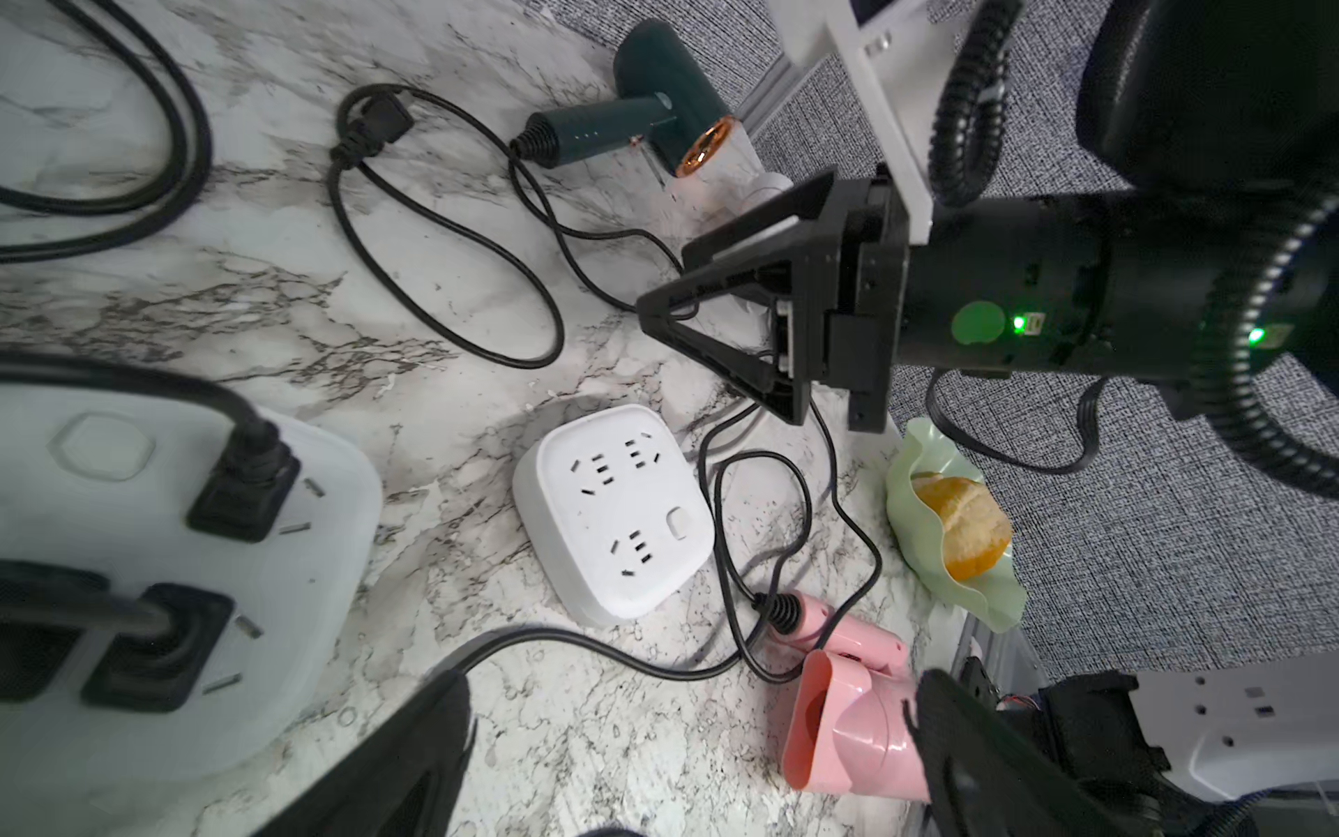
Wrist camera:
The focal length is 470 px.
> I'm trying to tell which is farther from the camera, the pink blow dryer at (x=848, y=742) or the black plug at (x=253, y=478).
the pink blow dryer
